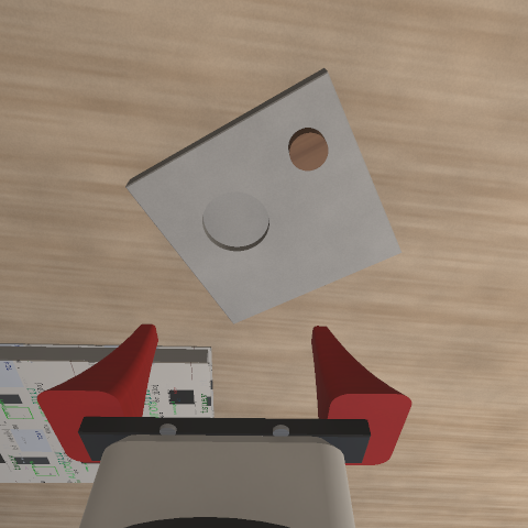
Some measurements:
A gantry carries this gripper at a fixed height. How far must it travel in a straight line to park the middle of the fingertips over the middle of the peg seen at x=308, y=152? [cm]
About 7.0 cm
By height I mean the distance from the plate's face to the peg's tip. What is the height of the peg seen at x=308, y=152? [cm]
About 0.7 cm
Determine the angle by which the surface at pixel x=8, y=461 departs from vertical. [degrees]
About 90°
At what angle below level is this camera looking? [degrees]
About 56°
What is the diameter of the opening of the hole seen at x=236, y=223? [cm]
About 3.2 cm
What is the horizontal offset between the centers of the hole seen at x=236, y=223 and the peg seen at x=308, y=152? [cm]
About 4.8 cm
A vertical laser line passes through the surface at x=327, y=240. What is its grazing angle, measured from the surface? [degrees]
About 90°
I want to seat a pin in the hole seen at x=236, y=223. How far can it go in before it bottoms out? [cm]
About 0.4 cm
